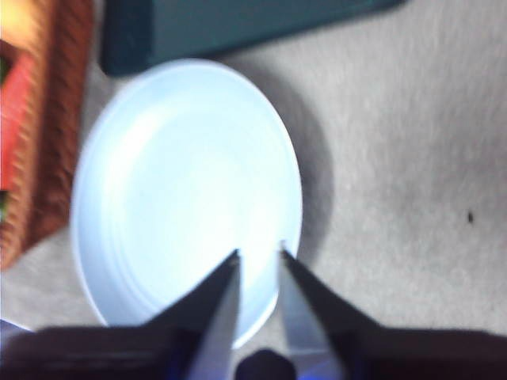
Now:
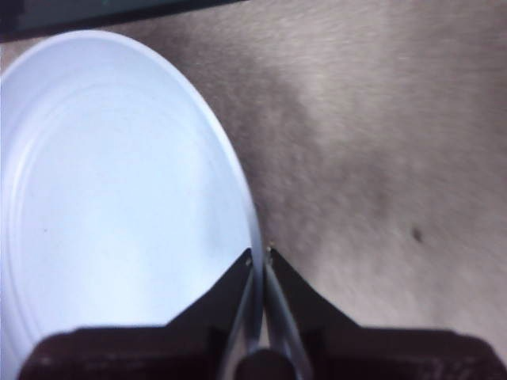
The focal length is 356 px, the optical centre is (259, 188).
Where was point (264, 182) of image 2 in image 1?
[334, 174]
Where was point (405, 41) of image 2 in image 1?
[459, 51]
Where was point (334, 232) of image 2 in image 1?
[394, 215]
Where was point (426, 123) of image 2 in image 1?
[479, 119]
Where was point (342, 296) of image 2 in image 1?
[401, 271]
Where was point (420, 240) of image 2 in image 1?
[473, 222]
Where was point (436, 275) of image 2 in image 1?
[489, 254]
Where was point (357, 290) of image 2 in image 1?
[415, 266]
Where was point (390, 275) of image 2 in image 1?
[445, 253]
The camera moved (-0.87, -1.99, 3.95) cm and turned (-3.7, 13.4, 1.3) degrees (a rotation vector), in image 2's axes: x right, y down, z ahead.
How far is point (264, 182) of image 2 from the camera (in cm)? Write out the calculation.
Same point in image 1: (334, 174)
Lens distortion: small
Without the rotation = (334, 174) rotated by (3.7, -13.4, -1.3) degrees = (249, 151)
Disparity in y = 151 − 182 = -31 px
Pixels from centre = 151 − 188 = -37 px
Depth = (focal length × move down − pixels from centre × move ahead) / disparity = (356 × (-1.99) − (-37) × 3.95) / (-31) = (-708.44 − (-146.15)) / (-31) = -562.29 / (-31) = 18.1 cm
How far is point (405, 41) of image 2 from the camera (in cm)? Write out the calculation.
Same point in image 1: (459, 51)
Lens distortion: small
Without the rotation = (459, 51) rotated by (3.7, -13.4, -1.3) degrees = (361, 35)
Disparity in x = 361 − 405 = -44 px
Pixels from centre = 361 − 259 = 102 px
Depth = (focal length × move right − pixels from centre × move ahead) / disparity = (356 × (-0.87) − 102 × 3.95) / (-44) = (-309.72 − 402.9) / (-44) = -712.62 / (-44) = 16.2 cm
